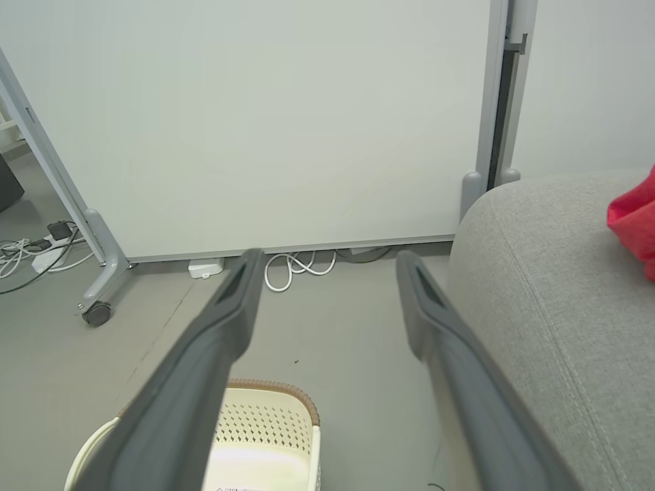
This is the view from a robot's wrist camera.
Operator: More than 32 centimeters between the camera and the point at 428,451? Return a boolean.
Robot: True
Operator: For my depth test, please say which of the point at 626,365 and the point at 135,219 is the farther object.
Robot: The point at 135,219.
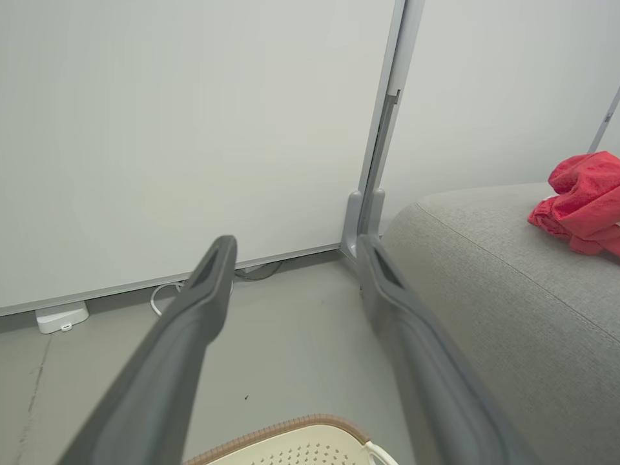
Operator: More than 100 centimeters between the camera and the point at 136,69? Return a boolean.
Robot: False
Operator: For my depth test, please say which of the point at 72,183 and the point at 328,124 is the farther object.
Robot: The point at 328,124.
